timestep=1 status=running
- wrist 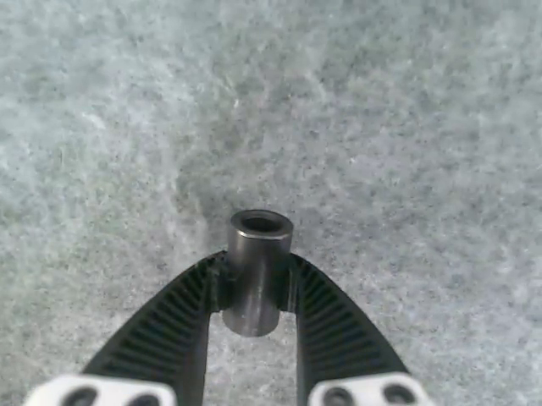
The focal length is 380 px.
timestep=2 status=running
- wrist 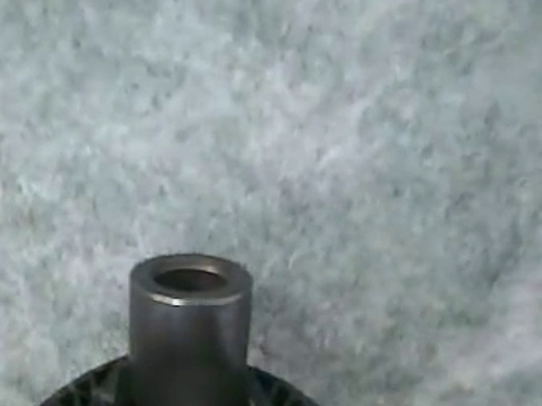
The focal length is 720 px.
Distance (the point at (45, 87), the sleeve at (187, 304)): 4.5 centimeters
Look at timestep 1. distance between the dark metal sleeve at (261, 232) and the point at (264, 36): 6.1 centimeters
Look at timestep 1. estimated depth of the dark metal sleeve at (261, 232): 10.9 centimeters
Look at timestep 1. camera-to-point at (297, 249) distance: 13.7 centimeters
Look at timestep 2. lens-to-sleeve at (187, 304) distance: 10.4 centimeters
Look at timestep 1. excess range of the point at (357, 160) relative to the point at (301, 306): 2.3 centimeters
